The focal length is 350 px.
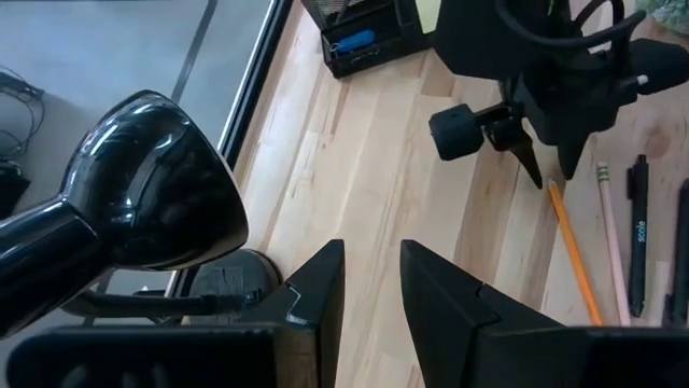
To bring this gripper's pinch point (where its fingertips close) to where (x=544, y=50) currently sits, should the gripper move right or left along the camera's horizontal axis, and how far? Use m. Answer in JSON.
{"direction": "right", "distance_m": 0.106}

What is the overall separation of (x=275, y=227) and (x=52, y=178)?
2.275 meters

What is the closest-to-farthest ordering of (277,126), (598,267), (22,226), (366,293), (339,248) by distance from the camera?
(339,248) < (22,226) < (598,267) < (366,293) < (277,126)

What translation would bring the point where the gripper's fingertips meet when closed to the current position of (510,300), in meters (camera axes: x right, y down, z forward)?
(0.022, 0.001, -0.042)

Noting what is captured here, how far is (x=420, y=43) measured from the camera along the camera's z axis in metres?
0.427

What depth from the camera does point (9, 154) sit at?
223.8 centimetres

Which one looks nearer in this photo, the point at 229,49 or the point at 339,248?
the point at 339,248

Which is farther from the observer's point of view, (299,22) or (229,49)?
(229,49)

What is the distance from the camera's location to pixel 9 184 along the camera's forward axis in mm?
2045

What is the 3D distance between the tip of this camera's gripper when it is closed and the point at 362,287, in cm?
28.6

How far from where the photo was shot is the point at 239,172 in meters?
0.489

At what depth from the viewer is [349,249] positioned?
40.3 centimetres

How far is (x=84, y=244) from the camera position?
0.193 m

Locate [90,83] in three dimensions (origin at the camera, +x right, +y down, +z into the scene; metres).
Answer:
(-1.583, -0.701, 2.132)

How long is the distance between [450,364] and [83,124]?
101.43 inches

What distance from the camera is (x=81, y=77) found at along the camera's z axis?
2.182 m

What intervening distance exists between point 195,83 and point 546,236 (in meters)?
1.860

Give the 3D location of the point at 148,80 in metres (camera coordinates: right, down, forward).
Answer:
(-1.118, -0.656, 1.943)

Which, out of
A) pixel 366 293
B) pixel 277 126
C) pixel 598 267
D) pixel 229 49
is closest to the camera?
pixel 598 267

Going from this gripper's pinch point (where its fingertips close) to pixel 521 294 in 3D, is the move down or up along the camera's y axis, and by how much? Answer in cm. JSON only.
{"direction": "down", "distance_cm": 7.4}

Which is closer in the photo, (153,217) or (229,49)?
(153,217)

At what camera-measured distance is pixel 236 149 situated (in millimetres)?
494

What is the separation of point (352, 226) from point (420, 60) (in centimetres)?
22.2

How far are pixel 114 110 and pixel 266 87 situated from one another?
1.051ft

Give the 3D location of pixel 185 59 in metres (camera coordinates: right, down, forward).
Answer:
(-0.870, -0.740, 1.867)

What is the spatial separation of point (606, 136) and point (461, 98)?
147 millimetres

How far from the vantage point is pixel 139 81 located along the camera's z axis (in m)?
1.968
